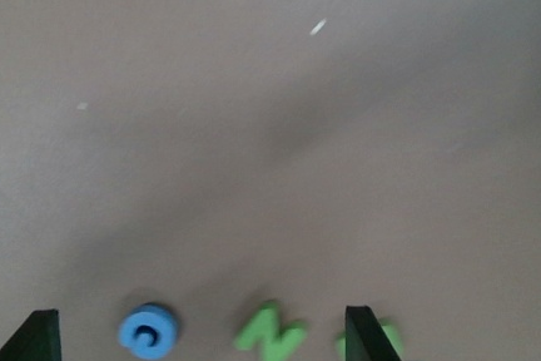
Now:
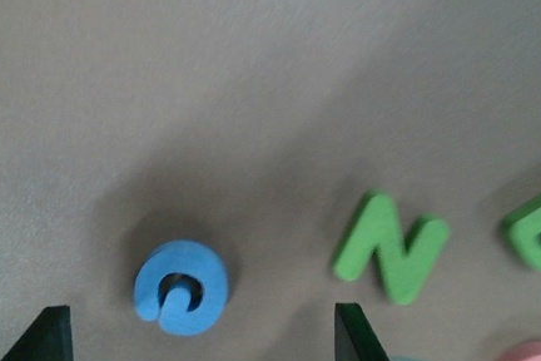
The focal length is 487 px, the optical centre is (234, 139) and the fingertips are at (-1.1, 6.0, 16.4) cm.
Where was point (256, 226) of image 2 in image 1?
[196, 308]
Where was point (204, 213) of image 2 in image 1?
[169, 295]
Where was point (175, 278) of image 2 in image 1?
[144, 328]
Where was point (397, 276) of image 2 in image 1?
[271, 353]
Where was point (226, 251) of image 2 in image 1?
[176, 318]
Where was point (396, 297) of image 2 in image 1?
out of view
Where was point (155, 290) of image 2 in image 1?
[132, 332]
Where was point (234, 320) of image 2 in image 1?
[175, 356]
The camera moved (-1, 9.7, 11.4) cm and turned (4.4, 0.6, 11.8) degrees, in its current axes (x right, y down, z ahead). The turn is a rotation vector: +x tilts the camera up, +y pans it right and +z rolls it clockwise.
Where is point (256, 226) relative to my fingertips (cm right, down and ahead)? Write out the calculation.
In image 1: (196, 308)
Lens distortion: small
Corrected for the turn = (196, 308) rotated by (-4.4, -0.6, -11.8) degrees = (230, 356)
Shift in y = 356 - 226 = 130 px
Pixels from centre = 356 - 139 = 217 px
Depth = (focal length × move down - pixels from centre × move ahead) / shift = (487 × 9.7 - 217 × 11.4) / 130 = (4723.9 - 2473.8) / 130 = 2250.1 / 130 = 17.3 cm
Right of the camera = (x - centre x) × depth / focal length = (256 - 234) × 17.3 / 487 = 0.8 cm
Down from the camera = (y - centre y) × depth / focal length = (226 - 139) × 17.3 / 487 = 3.1 cm
From the fingertips = (right, down, depth) - fingertips = (0.8, 3.1, 17.3) - (-1.1, 6.0, 16.4) = (1.9, -2.9, 0.9) cm
If I closed now, would that point be between the fingertips? no
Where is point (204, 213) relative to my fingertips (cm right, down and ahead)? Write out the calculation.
In image 1: (169, 295)
Lens distortion: small
Corrected for the turn = (169, 295) rotated by (-4.4, -0.6, -11.8) degrees = (200, 348)
Shift in y = 348 - 213 = 135 px
Pixels from centre = 348 - 139 = 209 px
Depth = (focal length × move down - pixels from centre × move ahead) / shift = (487 × 9.7 - 209 × 11.4) / 135 = (4723.9 - 2382.6) / 135 = 2341.3 / 135 = 17.3 cm
Right of the camera = (x - centre x) × depth / focal length = (204 - 234) × 17.3 / 487 = -1.1 cm
Down from the camera = (y - centre y) × depth / focal length = (213 - 139) × 17.3 / 487 = 2.6 cm
From the fingertips = (right, down, depth) - fingertips = (-1.1, 2.6, 17.3) - (-1.1, 6.0, 16.4) = (0.0, -3.4, 0.9) cm
If I closed now, would that point be between the fingertips? no
